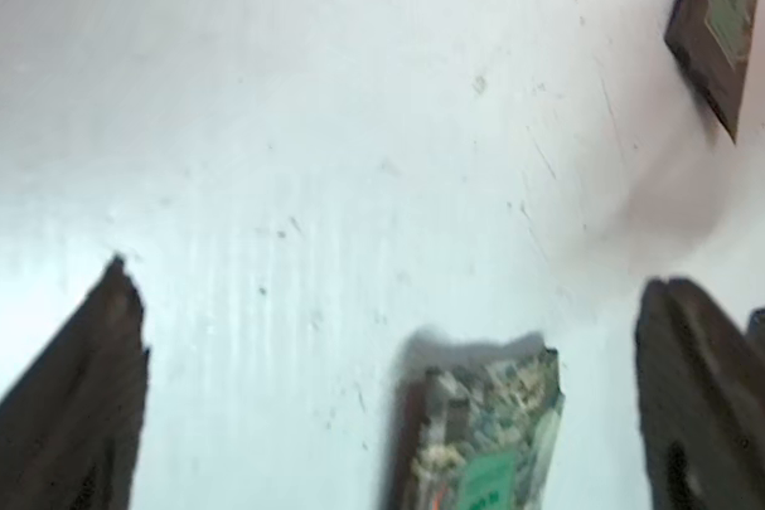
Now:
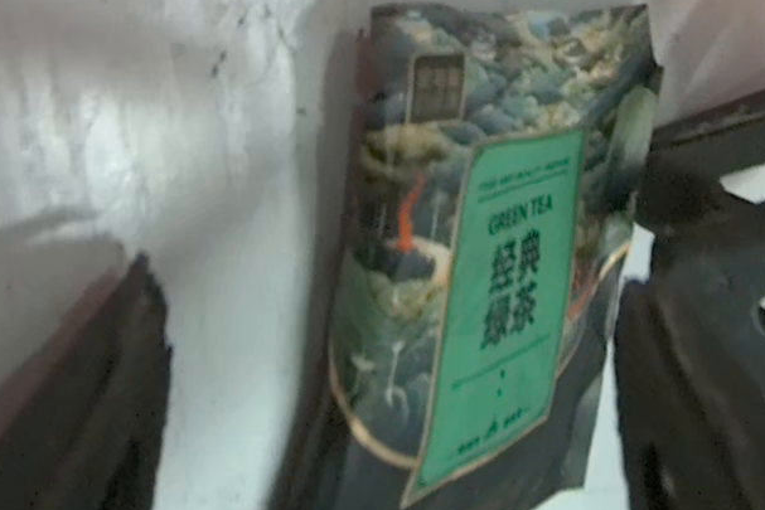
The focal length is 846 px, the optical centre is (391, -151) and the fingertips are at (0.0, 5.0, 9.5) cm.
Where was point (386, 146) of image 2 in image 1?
[428, 459]
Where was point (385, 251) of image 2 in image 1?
out of view
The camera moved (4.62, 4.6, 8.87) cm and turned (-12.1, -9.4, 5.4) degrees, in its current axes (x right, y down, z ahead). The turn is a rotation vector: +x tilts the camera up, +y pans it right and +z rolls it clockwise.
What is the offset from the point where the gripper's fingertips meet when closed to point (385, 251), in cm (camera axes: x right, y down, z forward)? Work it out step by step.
Match in image 1: out of view, so can't triangulate
Estimated depth ≈ 11.2 cm
Right of the camera ≈ -0.1 cm
Down from the camera ≈ 5.0 cm
Offset = (right, down, depth) - fingertips = (-0.1, 5.0, 11.2) - (0.0, 5.0, 9.5) = (-0.1, 0.0, 1.7) cm
Would closing now pinch that exact spot? no
